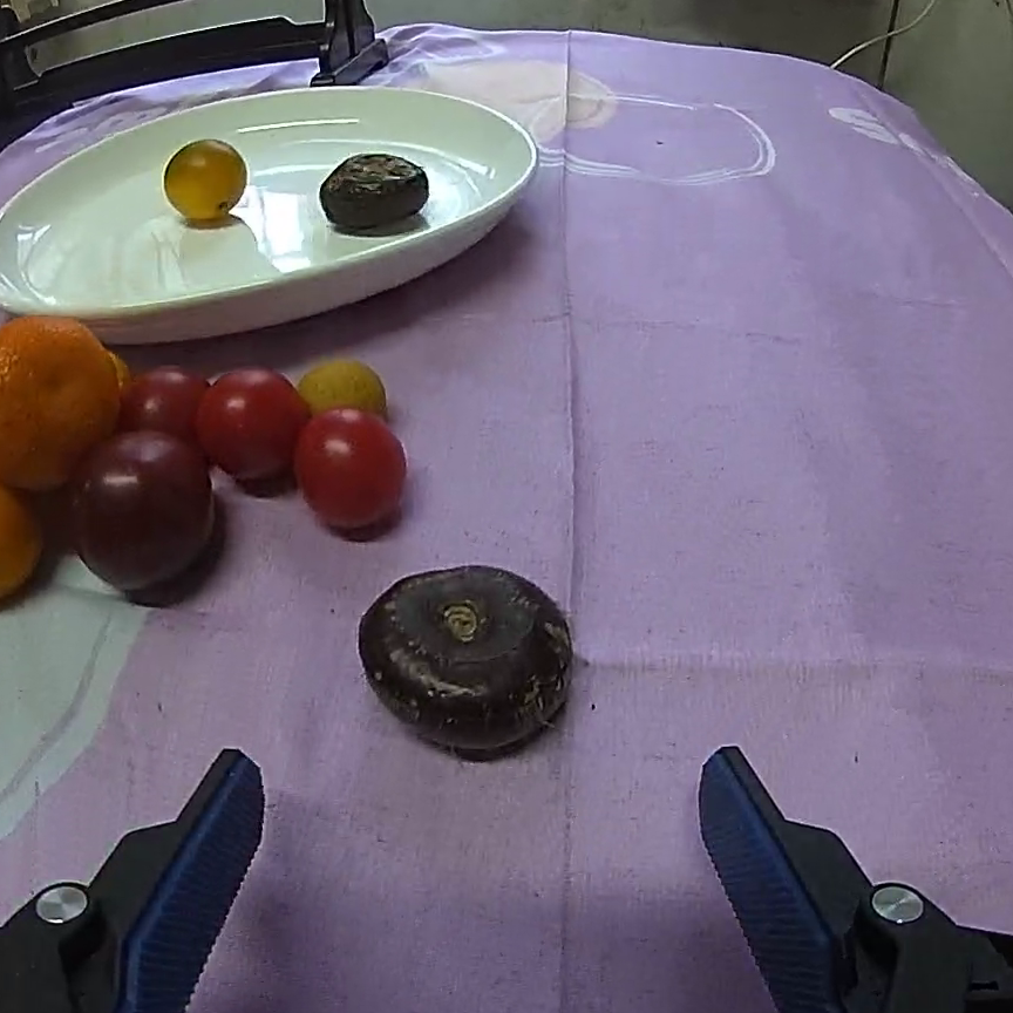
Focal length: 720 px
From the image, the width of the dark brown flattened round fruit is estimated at 4 centimeters.
